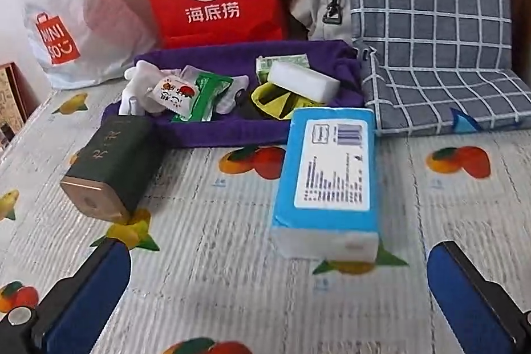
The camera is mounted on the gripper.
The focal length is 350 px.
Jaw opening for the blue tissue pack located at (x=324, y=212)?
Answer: I'd put it at 8.8 centimeters.
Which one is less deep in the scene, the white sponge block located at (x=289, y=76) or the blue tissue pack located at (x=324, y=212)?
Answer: The nearer one is the blue tissue pack.
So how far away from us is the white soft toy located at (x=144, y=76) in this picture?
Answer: Close to 47.1 centimeters.
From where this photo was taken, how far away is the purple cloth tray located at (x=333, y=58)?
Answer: Looks like 50.3 centimeters.
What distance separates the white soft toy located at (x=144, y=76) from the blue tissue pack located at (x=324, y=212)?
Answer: My estimate is 33.2 centimeters.
